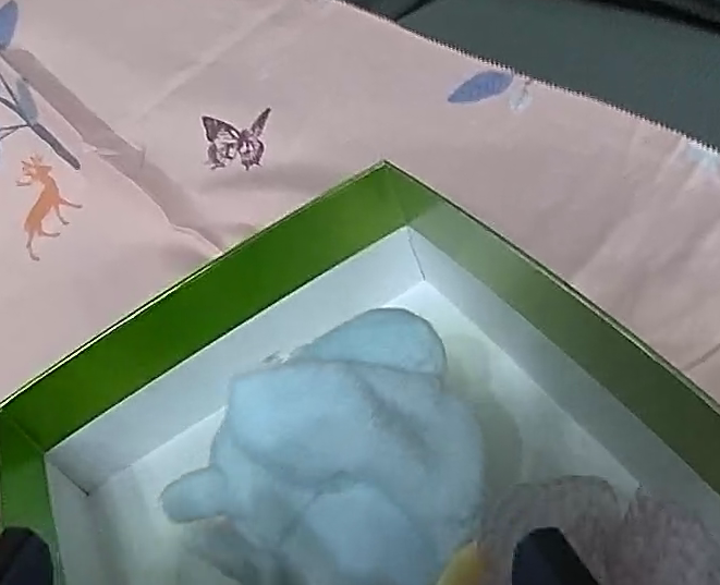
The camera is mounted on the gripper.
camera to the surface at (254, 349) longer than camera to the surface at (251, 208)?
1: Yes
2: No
2
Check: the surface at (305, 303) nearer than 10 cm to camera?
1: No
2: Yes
1
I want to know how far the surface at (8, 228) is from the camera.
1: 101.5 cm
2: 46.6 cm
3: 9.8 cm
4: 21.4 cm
2
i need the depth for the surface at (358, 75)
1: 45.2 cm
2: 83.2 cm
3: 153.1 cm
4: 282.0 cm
1
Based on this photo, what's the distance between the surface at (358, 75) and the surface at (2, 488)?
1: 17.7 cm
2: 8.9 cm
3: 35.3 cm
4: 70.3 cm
3
